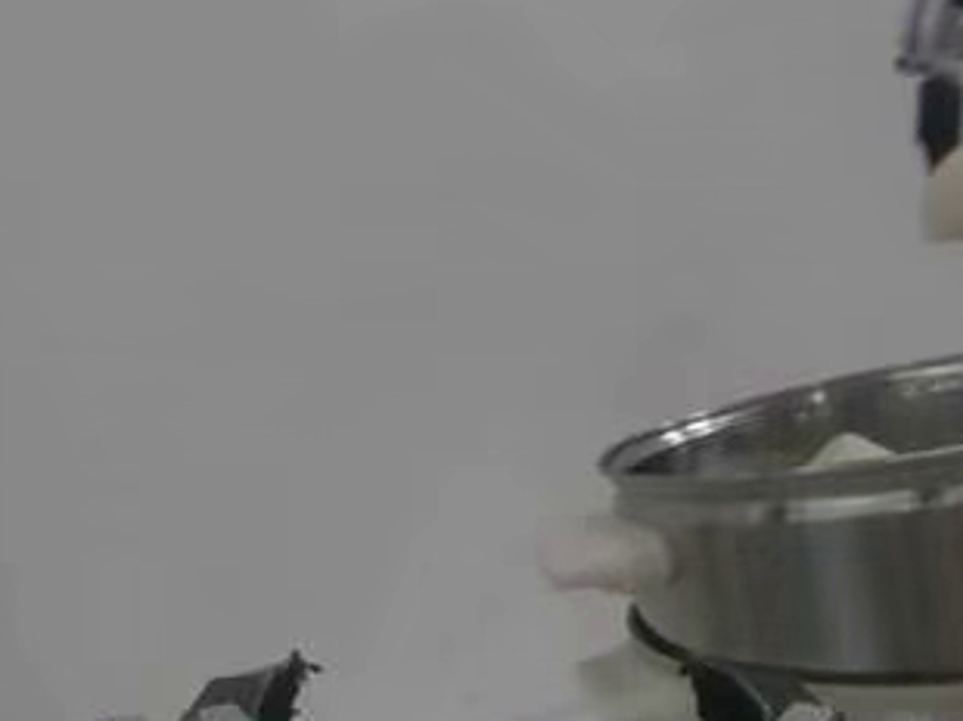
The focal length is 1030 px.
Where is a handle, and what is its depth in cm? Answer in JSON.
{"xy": [607, 554], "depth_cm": 40.0}
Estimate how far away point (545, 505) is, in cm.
73.5
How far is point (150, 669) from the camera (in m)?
0.71
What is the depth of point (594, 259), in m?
0.72
